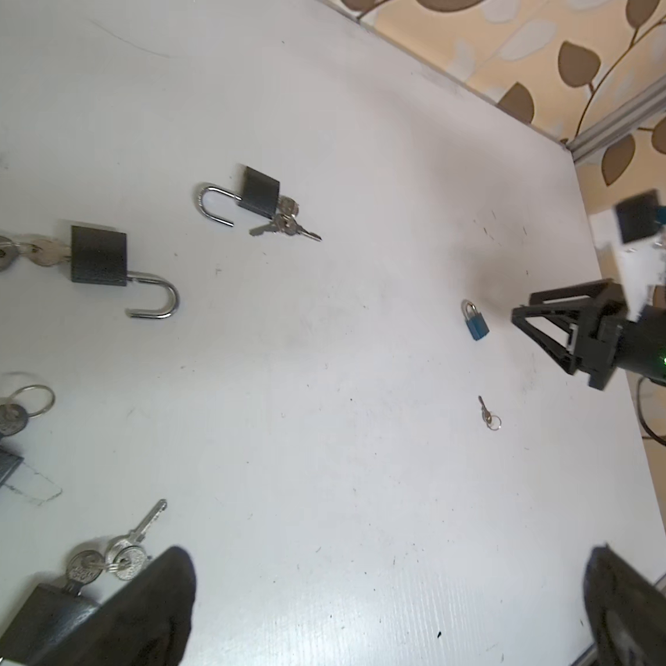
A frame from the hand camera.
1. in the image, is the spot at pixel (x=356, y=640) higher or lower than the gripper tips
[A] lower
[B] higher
A
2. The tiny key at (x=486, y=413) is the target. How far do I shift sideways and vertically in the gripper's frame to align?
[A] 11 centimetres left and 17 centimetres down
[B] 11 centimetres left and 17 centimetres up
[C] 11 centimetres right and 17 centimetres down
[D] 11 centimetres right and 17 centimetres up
C
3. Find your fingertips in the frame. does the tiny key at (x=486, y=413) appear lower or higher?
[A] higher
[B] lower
A
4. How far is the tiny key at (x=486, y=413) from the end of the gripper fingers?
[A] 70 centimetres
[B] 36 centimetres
B
